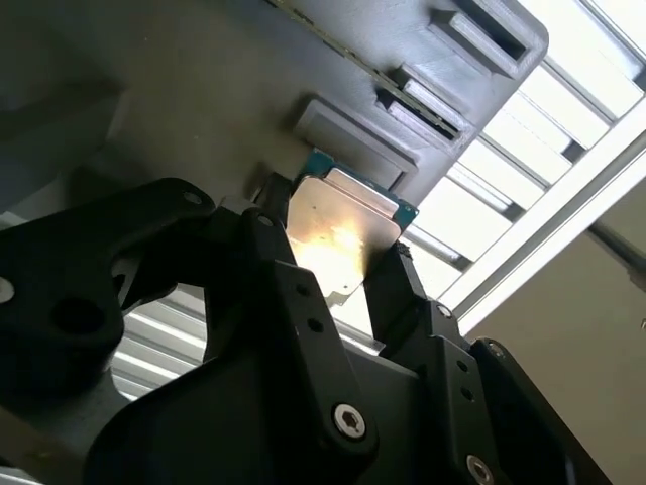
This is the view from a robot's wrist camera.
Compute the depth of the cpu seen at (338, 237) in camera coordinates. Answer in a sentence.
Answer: The cpu seen at (338, 237) is at a depth of 14.5 centimetres.
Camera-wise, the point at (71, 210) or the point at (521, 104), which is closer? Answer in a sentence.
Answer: Of the two, the point at (71, 210) and the point at (521, 104), the one nearest the camera is the point at (71, 210).
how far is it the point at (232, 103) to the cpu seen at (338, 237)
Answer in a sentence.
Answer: Going straight from the point at (232, 103) to the cpu seen at (338, 237) covers 8.1 centimetres.
